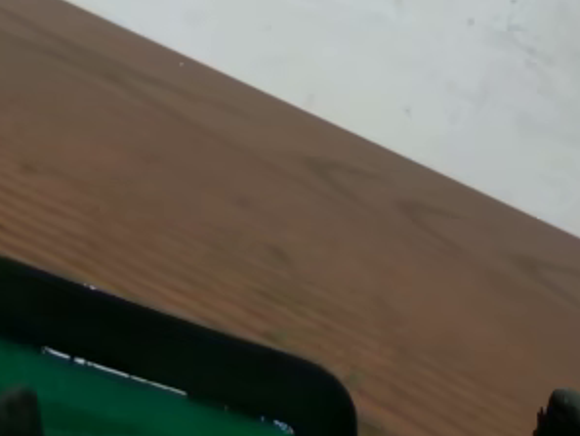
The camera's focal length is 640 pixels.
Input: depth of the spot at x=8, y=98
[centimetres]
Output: 44.4 centimeters
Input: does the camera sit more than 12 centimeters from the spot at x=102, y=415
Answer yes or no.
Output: yes
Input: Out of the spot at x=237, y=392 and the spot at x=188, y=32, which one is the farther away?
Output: the spot at x=188, y=32
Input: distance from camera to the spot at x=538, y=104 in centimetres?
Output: 56.7 centimeters
